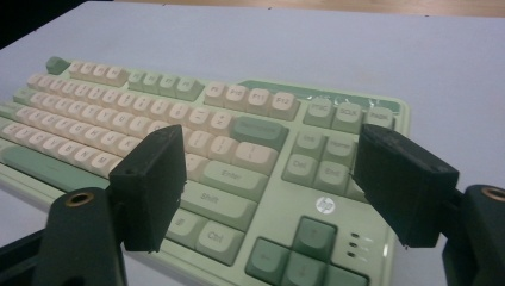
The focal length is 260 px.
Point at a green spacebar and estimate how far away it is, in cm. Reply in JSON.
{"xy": [58, 174], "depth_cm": 18.5}
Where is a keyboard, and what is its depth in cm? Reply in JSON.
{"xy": [278, 224], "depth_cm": 14.4}
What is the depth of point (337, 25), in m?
0.317
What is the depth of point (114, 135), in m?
0.200
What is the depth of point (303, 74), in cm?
26.6
